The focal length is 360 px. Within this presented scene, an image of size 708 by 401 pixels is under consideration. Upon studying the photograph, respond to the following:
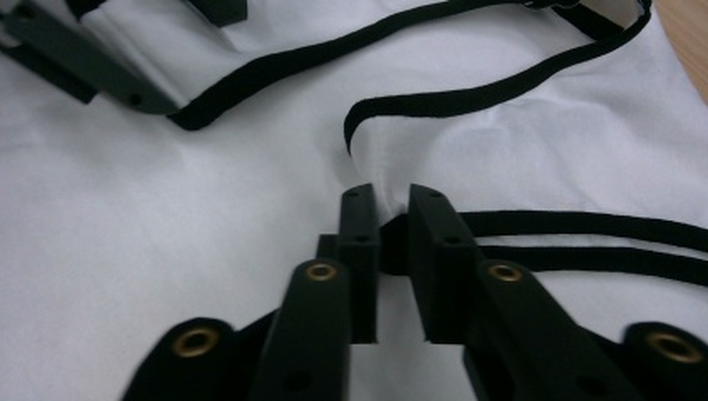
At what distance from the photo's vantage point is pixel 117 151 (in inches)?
4.62

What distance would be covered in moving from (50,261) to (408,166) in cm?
10.9

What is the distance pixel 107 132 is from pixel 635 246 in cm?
17.9

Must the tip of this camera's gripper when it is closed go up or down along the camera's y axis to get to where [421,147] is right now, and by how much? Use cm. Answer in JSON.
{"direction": "up", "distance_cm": 2.4}

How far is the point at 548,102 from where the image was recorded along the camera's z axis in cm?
14.6

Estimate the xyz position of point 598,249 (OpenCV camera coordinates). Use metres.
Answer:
(0.078, 0.016, 0.115)

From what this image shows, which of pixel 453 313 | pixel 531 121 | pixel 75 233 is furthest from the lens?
pixel 531 121

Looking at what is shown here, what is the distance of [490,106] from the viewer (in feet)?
0.46

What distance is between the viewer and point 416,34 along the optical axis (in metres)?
0.16

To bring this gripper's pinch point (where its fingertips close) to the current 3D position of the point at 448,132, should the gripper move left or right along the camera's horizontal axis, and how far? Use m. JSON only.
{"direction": "right", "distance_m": 0.025}

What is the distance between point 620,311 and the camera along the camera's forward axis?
108 mm

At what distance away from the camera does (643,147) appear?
0.14 meters

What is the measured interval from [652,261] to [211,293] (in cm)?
13.9

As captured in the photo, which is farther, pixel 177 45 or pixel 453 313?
pixel 177 45

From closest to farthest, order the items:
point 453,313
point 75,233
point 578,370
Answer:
point 578,370 → point 453,313 → point 75,233

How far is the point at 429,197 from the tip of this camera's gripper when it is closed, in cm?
2.4

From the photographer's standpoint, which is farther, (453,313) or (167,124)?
(167,124)

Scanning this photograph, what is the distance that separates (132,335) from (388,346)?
0.07 meters

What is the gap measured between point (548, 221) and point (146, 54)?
0.14 meters

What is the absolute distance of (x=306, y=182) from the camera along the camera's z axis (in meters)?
0.12

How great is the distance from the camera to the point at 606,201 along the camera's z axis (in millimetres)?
126

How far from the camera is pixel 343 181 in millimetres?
111

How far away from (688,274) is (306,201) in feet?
0.44

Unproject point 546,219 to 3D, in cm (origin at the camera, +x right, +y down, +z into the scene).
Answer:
(6.2, 0.6, 11.7)

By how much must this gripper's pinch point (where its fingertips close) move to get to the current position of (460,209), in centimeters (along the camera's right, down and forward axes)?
(2.5, -0.4, 0.1)

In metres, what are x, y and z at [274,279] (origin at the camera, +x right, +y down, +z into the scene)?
(-0.024, 0.024, 0.109)

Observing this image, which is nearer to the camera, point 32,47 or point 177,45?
point 32,47
